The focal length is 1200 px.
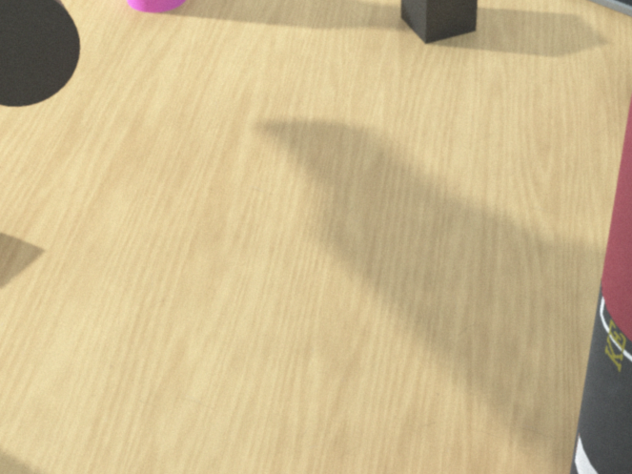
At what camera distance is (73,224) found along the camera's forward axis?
2.345 feet

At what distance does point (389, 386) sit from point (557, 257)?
0.448 ft

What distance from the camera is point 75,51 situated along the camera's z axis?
0.594 metres

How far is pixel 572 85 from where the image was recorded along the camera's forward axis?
2.641 ft

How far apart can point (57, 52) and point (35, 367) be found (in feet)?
0.537

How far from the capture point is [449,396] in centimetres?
60.2

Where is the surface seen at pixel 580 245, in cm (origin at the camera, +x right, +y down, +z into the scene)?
(15.2, 0.5, 68.3)

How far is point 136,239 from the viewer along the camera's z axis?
70.2 cm

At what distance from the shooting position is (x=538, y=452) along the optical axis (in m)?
0.573

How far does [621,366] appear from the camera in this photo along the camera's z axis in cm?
42.5

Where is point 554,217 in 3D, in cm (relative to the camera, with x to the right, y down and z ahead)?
(14.1, -1.1, 70.2)

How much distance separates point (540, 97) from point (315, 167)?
166mm

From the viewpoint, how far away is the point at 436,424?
1.931 feet

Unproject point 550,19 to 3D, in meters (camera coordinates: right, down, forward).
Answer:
(0.171, -0.159, 0.869)

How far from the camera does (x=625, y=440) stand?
0.442 m
